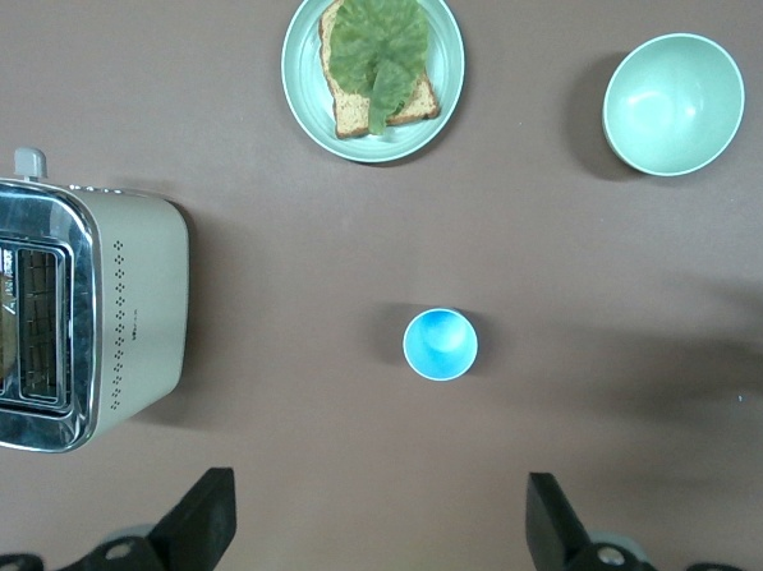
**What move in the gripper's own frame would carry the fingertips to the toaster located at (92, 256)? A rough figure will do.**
left 273 mm, then up 88 mm, then forward 277 mm

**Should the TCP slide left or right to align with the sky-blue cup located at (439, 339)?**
right

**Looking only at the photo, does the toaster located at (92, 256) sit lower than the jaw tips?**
no

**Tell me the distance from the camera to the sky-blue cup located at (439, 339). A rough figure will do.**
597 mm

